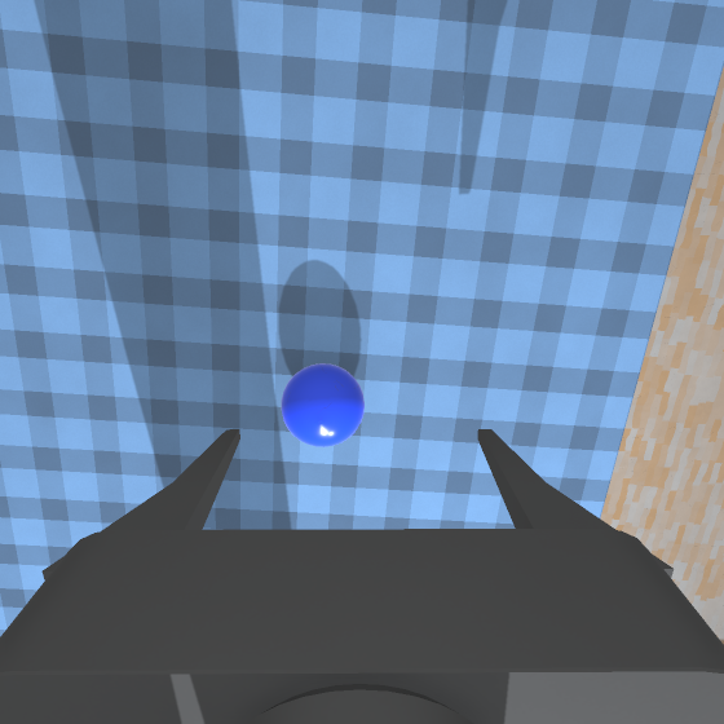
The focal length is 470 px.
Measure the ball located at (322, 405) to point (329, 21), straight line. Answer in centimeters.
In the real scene, the ball located at (322, 405) and point (329, 21) are separated by 16.0 cm, point to point.
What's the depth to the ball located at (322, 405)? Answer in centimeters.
From the lens, the ball located at (322, 405) is about 20.7 cm away.
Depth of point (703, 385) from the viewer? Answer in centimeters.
Point (703, 385) appears at a camera distance of 126.4 cm.
